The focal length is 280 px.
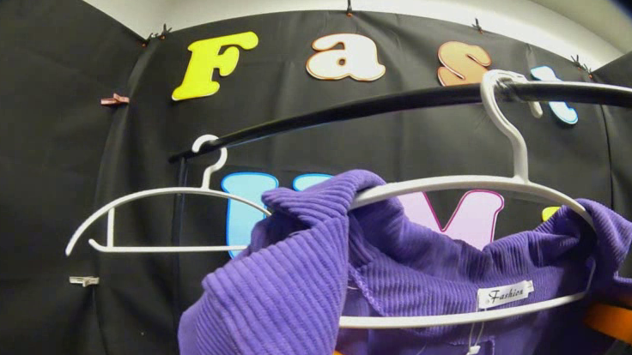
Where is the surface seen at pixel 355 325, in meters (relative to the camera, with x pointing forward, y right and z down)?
(0.122, 0.022, 0.086)

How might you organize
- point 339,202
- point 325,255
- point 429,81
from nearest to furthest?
point 325,255
point 339,202
point 429,81

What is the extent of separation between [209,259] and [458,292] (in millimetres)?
692

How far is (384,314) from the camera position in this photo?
134 mm

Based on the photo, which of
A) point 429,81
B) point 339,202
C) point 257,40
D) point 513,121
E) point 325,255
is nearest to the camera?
point 325,255

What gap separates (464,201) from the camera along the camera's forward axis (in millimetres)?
620

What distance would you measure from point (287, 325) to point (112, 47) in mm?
1261

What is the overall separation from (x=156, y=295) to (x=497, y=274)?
34.51 inches

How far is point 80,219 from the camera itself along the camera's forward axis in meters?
0.652

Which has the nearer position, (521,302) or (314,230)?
(314,230)

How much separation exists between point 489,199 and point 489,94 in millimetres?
571

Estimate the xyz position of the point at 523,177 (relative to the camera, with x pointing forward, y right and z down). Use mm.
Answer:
(139, 131, -6)

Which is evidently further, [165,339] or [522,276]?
[165,339]

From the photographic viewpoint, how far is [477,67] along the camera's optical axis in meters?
0.699

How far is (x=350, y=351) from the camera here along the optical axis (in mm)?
127

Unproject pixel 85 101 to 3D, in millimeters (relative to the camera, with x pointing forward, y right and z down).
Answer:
(684, -797, -351)

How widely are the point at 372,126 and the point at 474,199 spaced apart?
33.9 centimetres

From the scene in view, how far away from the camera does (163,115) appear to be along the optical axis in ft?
2.652

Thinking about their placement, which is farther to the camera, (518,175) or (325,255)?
(518,175)

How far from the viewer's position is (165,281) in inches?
26.89

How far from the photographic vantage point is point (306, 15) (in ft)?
2.798

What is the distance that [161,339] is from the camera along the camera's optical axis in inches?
24.98

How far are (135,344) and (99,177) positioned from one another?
2.236ft
